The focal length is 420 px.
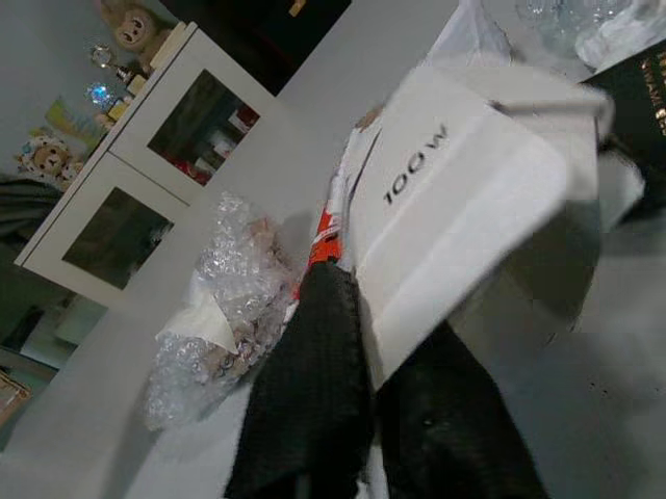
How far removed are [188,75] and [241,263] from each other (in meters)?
0.875

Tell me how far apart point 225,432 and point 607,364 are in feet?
0.597

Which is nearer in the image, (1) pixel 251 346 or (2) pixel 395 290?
(2) pixel 395 290

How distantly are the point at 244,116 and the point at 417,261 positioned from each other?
3.520 feet

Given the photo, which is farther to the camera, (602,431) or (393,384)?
(602,431)

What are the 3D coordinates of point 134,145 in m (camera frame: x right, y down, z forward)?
(-0.460, -0.236, 1.009)

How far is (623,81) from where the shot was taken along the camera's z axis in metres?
0.121

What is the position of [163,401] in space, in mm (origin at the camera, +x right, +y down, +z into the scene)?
(-97, 94, 251)

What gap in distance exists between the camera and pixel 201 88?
3.294 ft

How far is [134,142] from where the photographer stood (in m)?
1.007

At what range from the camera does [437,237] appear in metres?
0.063

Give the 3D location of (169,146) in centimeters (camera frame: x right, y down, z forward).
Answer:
(-39.2, -24.2, 104.4)

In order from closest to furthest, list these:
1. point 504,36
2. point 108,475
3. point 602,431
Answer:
point 602,431 → point 504,36 → point 108,475

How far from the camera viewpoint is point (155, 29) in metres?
1.160

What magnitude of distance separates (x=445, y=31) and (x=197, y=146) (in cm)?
96.2

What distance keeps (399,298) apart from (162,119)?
1063 millimetres

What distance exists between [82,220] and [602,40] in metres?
1.145

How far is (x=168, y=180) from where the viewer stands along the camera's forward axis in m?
1.059

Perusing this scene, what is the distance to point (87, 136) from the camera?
1216mm

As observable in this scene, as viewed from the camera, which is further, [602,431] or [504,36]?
[504,36]

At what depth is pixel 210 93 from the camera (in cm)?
101.3

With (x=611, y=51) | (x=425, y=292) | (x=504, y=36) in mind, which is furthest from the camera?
(x=504, y=36)

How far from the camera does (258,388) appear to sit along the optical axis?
62 millimetres
